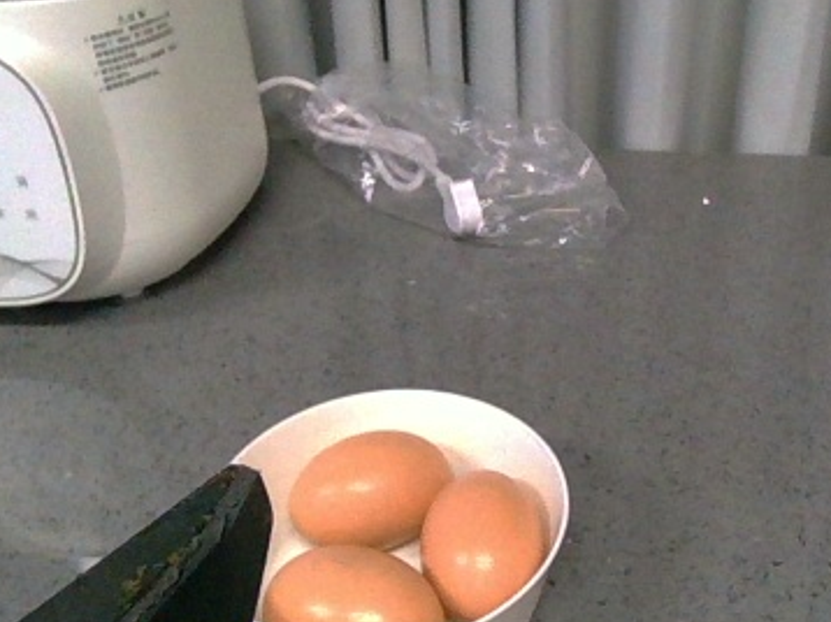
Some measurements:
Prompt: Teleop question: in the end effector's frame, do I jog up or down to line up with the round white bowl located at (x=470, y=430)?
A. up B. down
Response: B.

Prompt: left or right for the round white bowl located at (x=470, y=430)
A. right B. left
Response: B.

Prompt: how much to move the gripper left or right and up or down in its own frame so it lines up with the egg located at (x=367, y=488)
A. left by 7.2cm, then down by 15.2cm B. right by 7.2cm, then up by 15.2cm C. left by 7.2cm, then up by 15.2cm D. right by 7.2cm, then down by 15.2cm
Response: A.

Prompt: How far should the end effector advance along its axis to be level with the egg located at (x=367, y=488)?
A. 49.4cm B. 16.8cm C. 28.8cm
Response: B.

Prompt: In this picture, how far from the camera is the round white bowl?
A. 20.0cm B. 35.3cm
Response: B.

